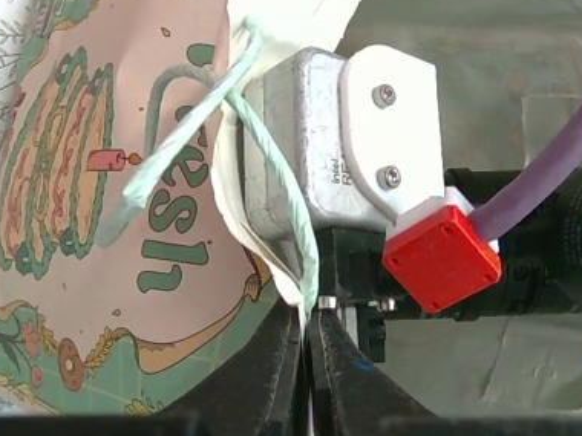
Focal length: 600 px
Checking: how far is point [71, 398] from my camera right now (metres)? 0.208 metres
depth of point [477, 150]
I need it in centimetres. 25.9 centimetres
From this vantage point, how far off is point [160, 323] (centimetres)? 17.7 centimetres
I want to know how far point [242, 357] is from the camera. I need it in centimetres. 10.2 centimetres
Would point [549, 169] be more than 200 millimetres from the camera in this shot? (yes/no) no
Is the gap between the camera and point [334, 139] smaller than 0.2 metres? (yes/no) yes
